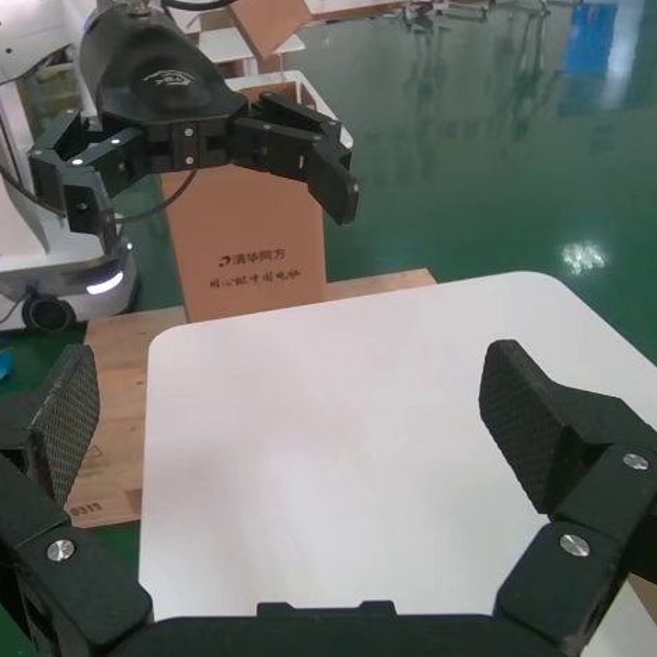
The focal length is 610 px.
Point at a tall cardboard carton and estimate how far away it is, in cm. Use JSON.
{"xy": [244, 237], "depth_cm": 129.1}
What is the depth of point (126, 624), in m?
0.070
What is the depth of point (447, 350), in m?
0.650
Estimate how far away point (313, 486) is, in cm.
52.9
